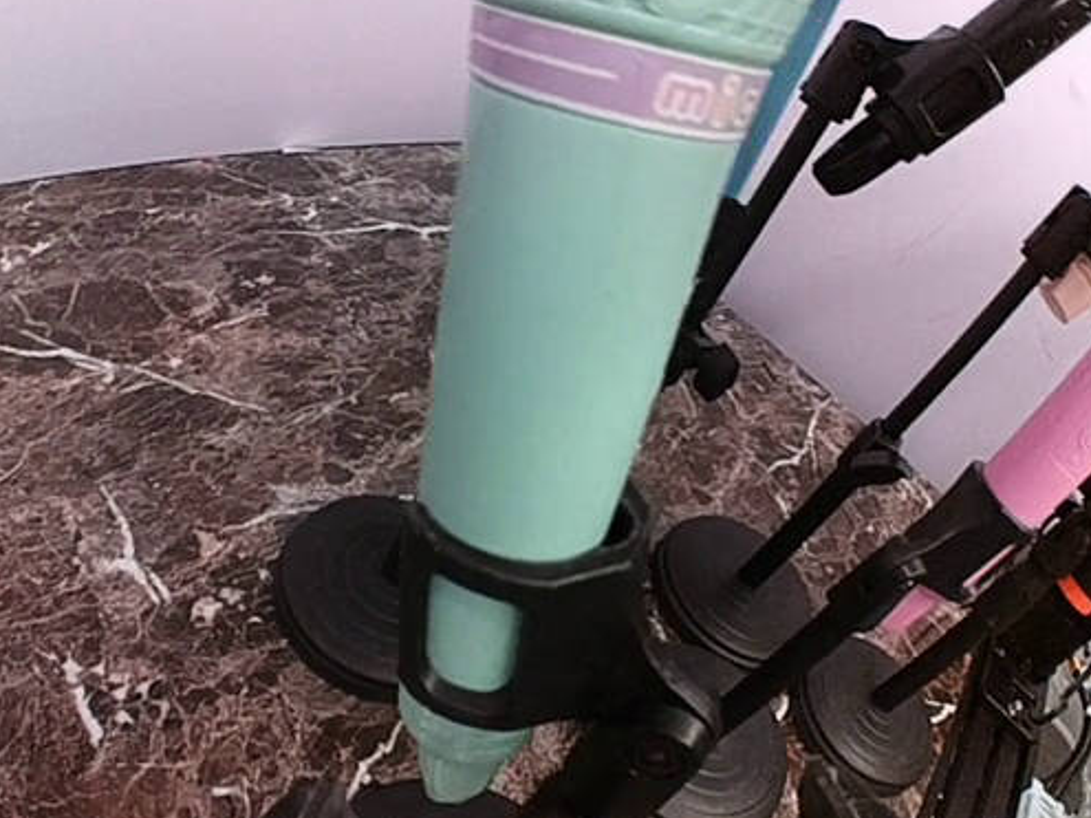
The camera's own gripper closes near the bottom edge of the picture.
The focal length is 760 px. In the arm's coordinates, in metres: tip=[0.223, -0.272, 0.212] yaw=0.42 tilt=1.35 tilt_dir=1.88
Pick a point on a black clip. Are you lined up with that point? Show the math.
Black clip: at (532, 620)
Spot straight below the gripper: below the picture
Error right in the picture ≈ -0.007 m
Error up in the picture ≈ 0.031 m
Picture right, in the arm's axes = (cos(yaw), sin(yaw)) = (cos(0.42), sin(0.42)) = (0.913, 0.408)
Picture up, in the arm's axes = (-sin(yaw), cos(yaw)) = (-0.408, 0.913)
Move = error right × picture right + error up × picture up = -0.007 × (0.913, 0.408) + 0.031 × (-0.408, 0.913) = (-0.019, 0.025) m
New position = tip + move = (0.223, -0.272) + (-0.019, 0.025) = (0.204, -0.247) m
Length of the move = √((-0.019)² + 0.025²) = 0.031 m
Lined up (within 0.02 m)? 0.031 ≥ 0.02, so no
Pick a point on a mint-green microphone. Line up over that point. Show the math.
Mint-green microphone: at (576, 320)
Spot straight below the gripper: below the picture
Error right in the picture ≈ -0.022 m
Error up in the picture ≈ 0.037 m
Picture right, in the arm's axes = (cos(yaw), sin(yaw)) = (cos(0.42), sin(0.42)) = (0.913, 0.408)
Picture up, in the arm's axes = (-sin(yaw), cos(yaw)) = (-0.408, 0.913)
Move = error right × picture right + error up × picture up = -0.022 × (0.913, 0.408) + 0.037 × (-0.408, 0.913) = (-0.035, 0.025) m
New position = tip + move = (0.223, -0.272) + (-0.035, 0.025) = (0.188, -0.247) m
Length of the move = √((-0.035)² + 0.025²) = 0.043 m
Lined up to begin with (within 0.02 m)? 0.043 ≥ 0.02, so no
